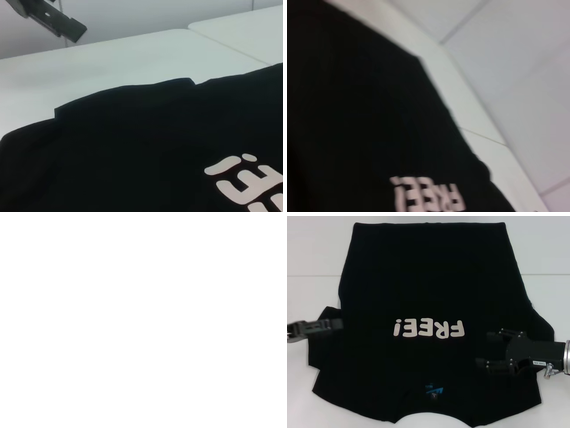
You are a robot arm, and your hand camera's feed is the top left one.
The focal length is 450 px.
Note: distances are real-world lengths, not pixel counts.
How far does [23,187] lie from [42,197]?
0.081 ft

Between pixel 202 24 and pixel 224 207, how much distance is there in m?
0.517

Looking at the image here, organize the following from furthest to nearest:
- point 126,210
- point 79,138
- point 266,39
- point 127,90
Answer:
1. point 266,39
2. point 127,90
3. point 79,138
4. point 126,210

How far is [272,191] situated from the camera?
36.6 cm

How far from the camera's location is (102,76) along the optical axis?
616 millimetres

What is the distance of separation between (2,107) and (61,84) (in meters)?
0.087

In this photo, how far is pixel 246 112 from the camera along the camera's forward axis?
19.25 inches

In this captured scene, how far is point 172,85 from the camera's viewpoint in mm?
564

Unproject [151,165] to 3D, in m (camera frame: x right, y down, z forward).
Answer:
(0.009, 0.054, 0.412)

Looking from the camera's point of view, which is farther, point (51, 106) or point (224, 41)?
point (224, 41)

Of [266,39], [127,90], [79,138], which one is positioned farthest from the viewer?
[266,39]

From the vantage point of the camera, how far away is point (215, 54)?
671 mm

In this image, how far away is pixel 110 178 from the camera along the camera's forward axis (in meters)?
0.397

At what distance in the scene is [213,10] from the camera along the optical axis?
861 millimetres

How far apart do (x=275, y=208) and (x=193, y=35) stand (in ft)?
1.525

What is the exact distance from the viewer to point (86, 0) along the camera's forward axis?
767 millimetres

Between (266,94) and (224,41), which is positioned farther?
(224,41)

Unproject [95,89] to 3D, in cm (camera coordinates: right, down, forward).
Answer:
(-5.9, -2.1, 58.0)

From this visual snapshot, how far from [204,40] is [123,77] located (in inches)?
7.58

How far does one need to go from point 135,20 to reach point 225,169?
1.549ft

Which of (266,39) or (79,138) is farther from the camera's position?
(266,39)

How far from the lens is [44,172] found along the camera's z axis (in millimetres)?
411

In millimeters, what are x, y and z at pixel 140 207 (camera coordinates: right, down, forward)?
(-1, 81, 361)
